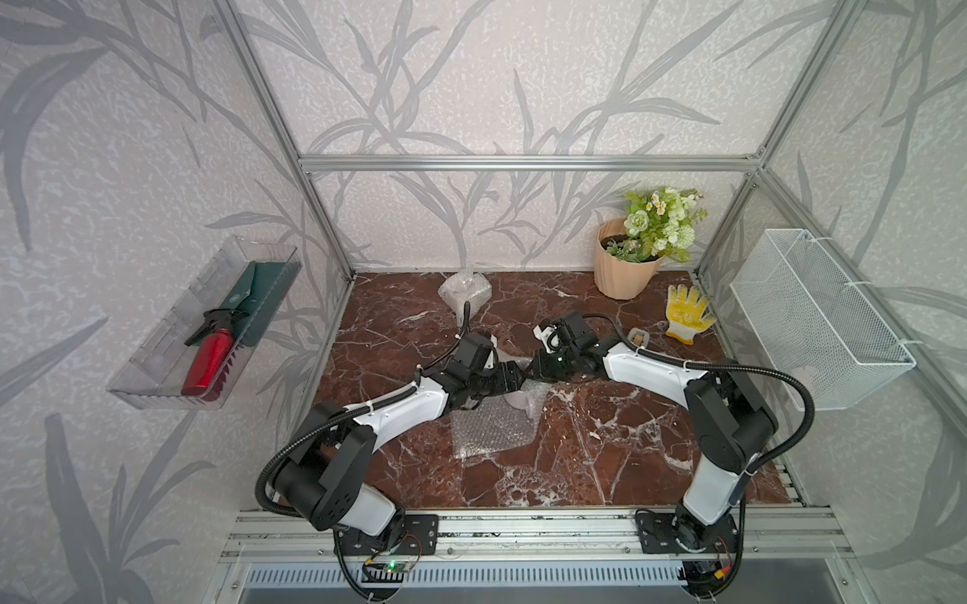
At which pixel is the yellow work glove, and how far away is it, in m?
(684, 313), 1.115 m
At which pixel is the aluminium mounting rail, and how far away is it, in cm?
(586, 535), 76.5 cm
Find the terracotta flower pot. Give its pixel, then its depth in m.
(610, 270), 1.051 m
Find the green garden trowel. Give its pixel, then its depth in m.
(255, 295), 0.735 m
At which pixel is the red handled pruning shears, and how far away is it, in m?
(212, 343), 0.620 m
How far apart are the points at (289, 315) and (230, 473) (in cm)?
37.7
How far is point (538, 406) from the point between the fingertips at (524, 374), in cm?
8.8
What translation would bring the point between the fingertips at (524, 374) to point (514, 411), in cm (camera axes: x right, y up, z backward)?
-2.3, -9.7, -1.8
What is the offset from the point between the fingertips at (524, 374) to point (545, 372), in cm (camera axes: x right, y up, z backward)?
4.3, 2.1, 9.4
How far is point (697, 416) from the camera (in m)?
0.496
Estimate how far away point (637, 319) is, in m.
1.111
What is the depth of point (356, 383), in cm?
97.4
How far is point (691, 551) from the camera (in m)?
0.721
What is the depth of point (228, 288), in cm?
74.9
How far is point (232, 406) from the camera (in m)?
0.767
